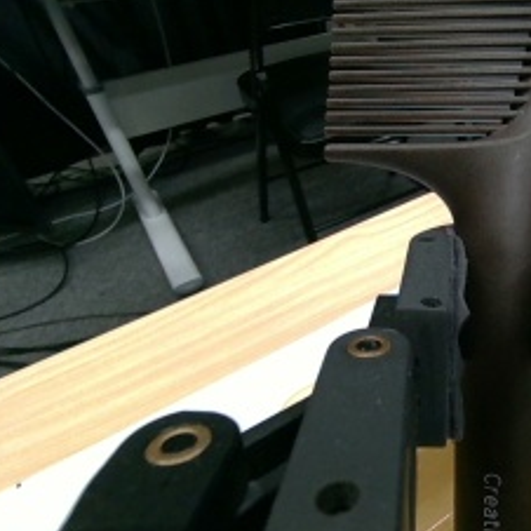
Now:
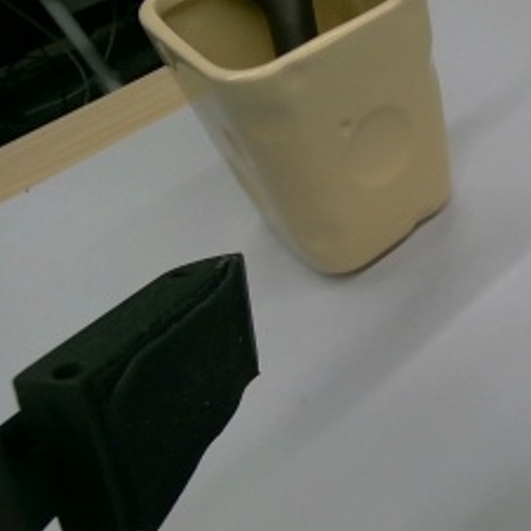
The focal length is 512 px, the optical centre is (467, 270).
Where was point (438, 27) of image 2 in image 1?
out of view
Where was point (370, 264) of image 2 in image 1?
out of view
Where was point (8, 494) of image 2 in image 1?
on the gripper
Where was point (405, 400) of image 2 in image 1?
out of view
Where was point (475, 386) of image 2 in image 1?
out of view
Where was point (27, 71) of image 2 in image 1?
[68, 180]
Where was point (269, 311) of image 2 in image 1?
out of view
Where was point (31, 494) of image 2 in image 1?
on the gripper
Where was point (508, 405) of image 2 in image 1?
out of view
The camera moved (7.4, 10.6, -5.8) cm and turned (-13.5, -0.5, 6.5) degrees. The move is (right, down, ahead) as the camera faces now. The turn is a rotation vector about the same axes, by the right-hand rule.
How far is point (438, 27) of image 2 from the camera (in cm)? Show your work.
In image 1: out of view, so can't triangulate
Estimated depth ≈ 34.9 cm
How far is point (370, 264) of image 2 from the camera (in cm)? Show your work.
In image 1: out of view, so can't triangulate
Estimated depth ≈ 23.8 cm
